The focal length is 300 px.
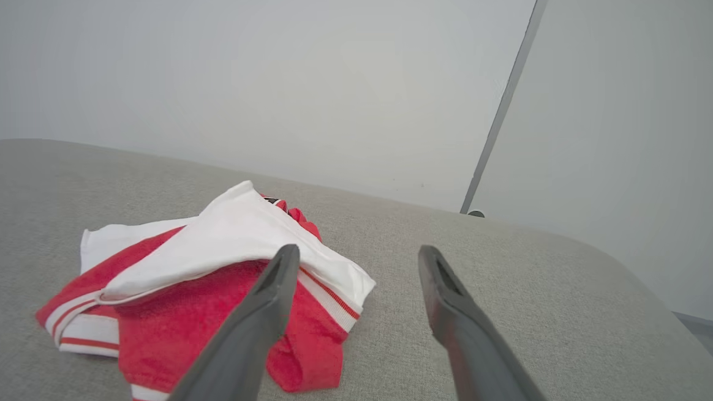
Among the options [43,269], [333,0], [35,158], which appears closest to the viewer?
[43,269]

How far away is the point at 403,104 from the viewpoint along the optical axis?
601 mm

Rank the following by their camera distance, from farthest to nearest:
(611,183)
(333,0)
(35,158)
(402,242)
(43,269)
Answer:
(611,183) → (333,0) → (35,158) → (402,242) → (43,269)

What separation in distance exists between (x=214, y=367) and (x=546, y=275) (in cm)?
38.7

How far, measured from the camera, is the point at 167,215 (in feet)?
1.05

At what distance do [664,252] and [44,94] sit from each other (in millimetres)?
1494

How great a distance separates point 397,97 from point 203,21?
40.7 centimetres

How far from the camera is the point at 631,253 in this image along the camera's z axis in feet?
2.29

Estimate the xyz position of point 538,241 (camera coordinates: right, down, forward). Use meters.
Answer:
(0.259, 0.058, 0.428)

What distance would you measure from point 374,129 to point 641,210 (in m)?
0.61

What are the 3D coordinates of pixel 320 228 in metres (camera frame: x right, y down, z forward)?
(-0.042, 0.031, 0.342)

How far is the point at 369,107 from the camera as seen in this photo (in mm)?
612

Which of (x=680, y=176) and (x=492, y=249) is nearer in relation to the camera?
(x=492, y=249)

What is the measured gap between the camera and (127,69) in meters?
0.64

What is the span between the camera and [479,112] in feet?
1.93

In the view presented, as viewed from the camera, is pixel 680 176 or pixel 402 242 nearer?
pixel 402 242

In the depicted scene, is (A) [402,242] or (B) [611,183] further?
(B) [611,183]

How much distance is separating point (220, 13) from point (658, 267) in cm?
113.2

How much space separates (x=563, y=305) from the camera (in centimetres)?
30.5

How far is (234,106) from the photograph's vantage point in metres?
0.65

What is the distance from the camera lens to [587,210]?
659mm

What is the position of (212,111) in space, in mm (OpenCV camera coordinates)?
(-319, -196, 661)

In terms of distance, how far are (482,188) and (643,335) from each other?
41.1 cm
